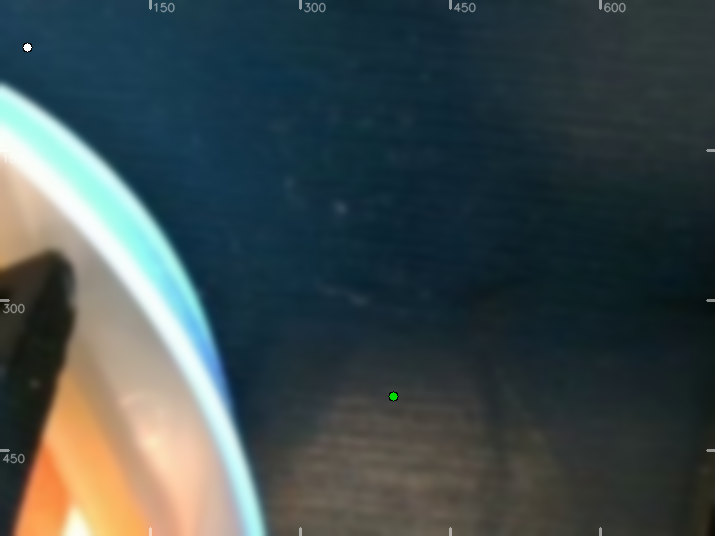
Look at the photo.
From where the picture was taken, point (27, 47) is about thirteen centimetres away.
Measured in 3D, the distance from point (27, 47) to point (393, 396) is seven centimetres.
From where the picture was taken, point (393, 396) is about fifteen centimetres away.
